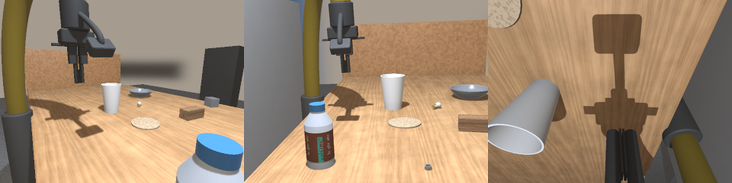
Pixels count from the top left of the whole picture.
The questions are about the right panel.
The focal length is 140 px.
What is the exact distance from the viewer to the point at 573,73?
9.83 inches

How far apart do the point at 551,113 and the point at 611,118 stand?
14.2 centimetres

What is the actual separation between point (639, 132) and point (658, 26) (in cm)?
25.9

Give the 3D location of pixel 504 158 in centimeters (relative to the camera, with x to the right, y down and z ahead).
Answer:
(-37.4, 23.5, 49.0)

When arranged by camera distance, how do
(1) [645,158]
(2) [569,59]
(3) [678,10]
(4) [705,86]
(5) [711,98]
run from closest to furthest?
(3) [678,10] → (2) [569,59] → (1) [645,158] → (5) [711,98] → (4) [705,86]

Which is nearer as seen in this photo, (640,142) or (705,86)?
(640,142)

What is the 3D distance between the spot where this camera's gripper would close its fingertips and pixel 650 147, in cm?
31.8

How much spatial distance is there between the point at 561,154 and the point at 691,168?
37.6 centimetres

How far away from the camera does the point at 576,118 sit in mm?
332

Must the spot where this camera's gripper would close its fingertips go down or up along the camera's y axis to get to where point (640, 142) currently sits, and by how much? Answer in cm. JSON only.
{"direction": "down", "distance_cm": 10.5}

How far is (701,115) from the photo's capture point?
1.918 ft

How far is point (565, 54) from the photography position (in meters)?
0.226

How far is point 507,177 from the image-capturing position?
618 mm

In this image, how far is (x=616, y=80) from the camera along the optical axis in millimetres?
256

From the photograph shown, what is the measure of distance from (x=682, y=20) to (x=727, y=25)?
0.421m

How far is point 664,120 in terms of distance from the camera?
324 millimetres

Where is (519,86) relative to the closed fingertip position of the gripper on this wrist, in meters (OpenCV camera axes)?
(-0.189, -0.049, 0.142)

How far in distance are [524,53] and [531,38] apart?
3.4 centimetres

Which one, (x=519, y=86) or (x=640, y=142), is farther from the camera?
(x=640, y=142)

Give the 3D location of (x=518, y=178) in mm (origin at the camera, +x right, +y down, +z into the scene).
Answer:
(-413, 393, 625)

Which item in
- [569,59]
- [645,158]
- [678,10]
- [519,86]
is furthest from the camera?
[645,158]

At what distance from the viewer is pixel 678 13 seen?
0.182m

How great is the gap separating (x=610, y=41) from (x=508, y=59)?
6.95 inches

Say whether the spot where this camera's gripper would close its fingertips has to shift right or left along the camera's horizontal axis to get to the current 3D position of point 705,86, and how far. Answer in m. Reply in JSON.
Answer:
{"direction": "right", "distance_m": 0.379}

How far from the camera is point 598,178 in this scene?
1.916ft

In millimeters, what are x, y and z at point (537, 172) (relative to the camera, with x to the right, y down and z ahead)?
(-301, 335, 571)

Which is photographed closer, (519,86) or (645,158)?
(519,86)
